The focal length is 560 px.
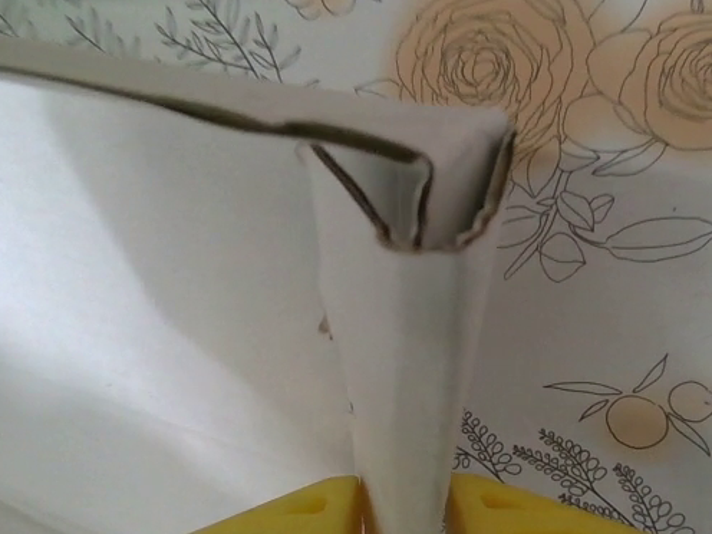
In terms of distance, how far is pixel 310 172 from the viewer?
0.384ft

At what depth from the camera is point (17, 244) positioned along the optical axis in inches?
5.82

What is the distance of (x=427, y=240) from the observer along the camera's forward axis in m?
0.10

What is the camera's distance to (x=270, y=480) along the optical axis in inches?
5.08

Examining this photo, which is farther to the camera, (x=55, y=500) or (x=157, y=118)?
(x=55, y=500)

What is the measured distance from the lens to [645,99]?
4.16 inches

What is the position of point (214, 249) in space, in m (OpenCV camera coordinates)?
(-0.032, -0.004, 0.129)

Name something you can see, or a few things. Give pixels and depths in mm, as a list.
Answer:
- paper box (401, 362): 104 mm

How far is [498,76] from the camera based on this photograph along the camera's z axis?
0.12m

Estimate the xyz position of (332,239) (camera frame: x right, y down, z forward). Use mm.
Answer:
(-5, -6, 114)

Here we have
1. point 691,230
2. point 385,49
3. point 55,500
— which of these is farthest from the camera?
point 55,500

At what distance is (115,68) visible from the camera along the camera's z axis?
0.14m

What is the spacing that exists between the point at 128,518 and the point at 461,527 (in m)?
0.11

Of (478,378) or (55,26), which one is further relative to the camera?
(55,26)

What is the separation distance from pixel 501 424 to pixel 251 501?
6.2cm

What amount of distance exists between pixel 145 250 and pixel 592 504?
0.11 meters

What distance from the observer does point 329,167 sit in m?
0.11

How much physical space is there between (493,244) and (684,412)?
0.05 m
